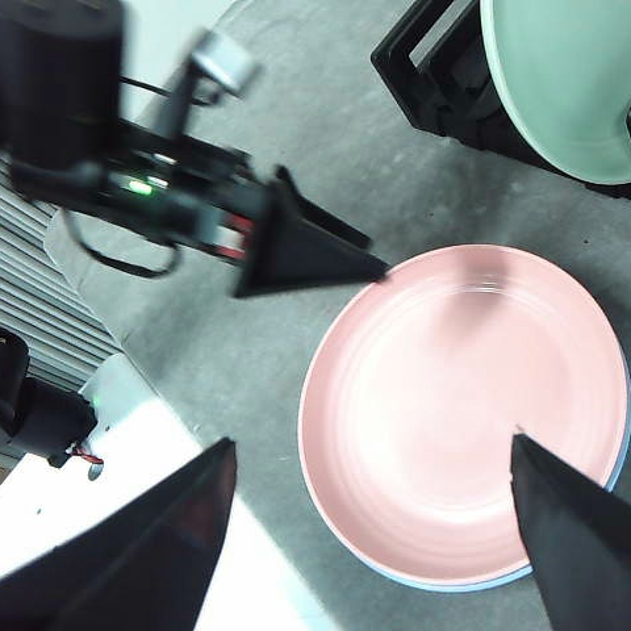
Operator: Is the green plate seen at 572,62's pixel x-coordinate greater than half the image width?
1. no 2. yes
Robot: 2
Operator: If the robot shifts sideways to the camera's right, does it go toward or away from the green plate seen at 572,62?
1. away from 2. toward
Robot: 2
